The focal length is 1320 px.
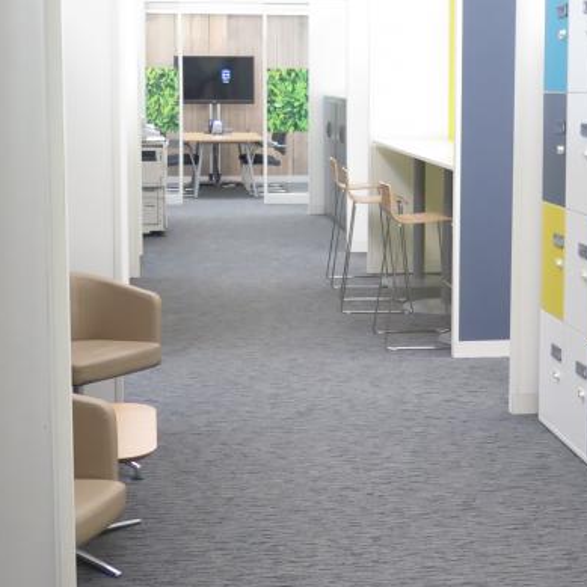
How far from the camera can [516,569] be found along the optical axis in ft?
13.1

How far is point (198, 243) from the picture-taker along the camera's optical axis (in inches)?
442

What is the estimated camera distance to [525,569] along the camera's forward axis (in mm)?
4001

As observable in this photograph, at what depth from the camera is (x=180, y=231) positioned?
474 inches

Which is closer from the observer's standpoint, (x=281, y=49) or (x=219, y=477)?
(x=219, y=477)

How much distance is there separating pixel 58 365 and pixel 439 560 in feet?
5.85

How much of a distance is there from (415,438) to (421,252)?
3.83m

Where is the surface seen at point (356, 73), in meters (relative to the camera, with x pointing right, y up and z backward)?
(0.47, 1.65, -9.81)

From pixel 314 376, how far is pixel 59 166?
3.95 metres

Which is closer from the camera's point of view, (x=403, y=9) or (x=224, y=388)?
(x=224, y=388)

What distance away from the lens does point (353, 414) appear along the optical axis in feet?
19.0

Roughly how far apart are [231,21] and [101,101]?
33.3ft

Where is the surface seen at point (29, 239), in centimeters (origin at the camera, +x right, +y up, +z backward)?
(-48, 10, -241)

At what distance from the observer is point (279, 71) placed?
14716mm

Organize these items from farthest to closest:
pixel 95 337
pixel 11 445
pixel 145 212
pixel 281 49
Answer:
pixel 281 49 > pixel 145 212 > pixel 95 337 > pixel 11 445

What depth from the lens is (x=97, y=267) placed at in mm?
5457

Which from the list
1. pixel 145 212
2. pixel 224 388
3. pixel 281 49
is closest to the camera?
pixel 224 388

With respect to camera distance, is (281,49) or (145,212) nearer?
(145,212)

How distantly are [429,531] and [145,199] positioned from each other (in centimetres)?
766

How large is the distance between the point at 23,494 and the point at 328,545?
1.91m

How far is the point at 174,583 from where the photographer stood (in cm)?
396

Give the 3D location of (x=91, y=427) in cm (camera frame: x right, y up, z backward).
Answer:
(-54, -36, -361)

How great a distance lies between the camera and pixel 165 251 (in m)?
10.8
